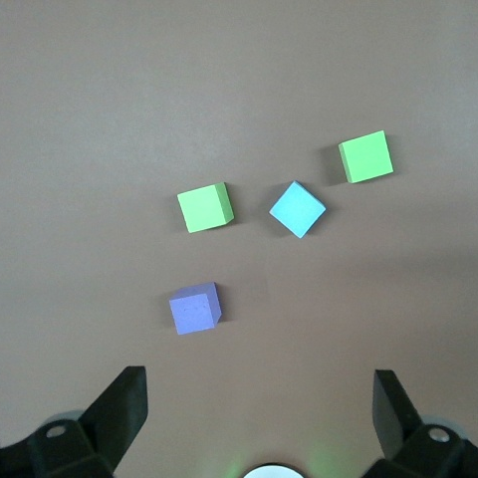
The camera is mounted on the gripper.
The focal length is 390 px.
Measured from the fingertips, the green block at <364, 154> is 44.7 centimeters away.
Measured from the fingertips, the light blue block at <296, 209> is 42.0 centimeters away.
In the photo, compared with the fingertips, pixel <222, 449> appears lower.
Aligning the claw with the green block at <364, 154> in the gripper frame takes 12.4 centimeters right and 15.4 centimeters up.
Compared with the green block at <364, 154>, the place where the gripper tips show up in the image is lower.
